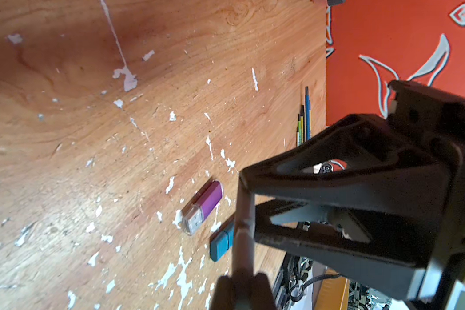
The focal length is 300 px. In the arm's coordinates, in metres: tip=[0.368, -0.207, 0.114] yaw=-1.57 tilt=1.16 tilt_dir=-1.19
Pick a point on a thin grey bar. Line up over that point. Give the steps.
Thin grey bar: pixel (245, 228)
Spot straight below the gripper: (57, 230)
Gap right in the image ≈ 0.020 m
Gap up in the image ≈ 0.008 m
Image right, in the arm's axes = (cos(yaw), sin(yaw)) = (cos(-1.57), sin(-1.57)) = (0.001, -1.000)
Image up, in the arm's axes = (-sin(yaw), cos(yaw)) = (1.000, 0.001)
Move = gap right · image right + gap up · image up = 0.020 · (0.001, -1.000) + 0.008 · (1.000, 0.001) = (0.008, -0.020) m
Target = tip + move = (0.368, -0.207) + (0.008, -0.020) = (0.376, -0.227) m
Length of the move = √(0.008² + (-0.020)²) = 0.022 m
Lined up already (within 0.02 m)? 0.022 ≥ 0.02, so no
